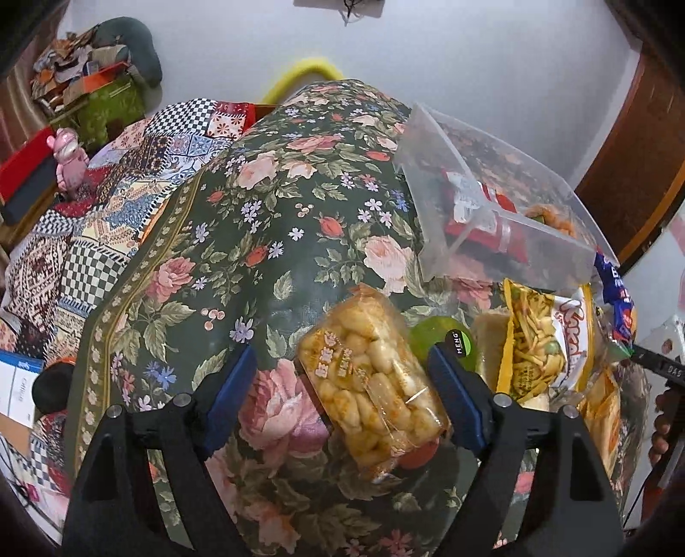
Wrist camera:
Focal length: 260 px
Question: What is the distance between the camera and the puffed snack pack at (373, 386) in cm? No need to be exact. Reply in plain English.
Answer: The puffed snack pack at (373, 386) sits about 10 cm away.

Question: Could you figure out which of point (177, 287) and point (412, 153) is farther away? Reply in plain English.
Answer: Point (412, 153), I'd say.

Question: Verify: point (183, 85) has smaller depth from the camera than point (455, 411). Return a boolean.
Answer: False

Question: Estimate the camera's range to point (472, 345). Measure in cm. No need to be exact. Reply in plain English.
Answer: Close to 12 cm.

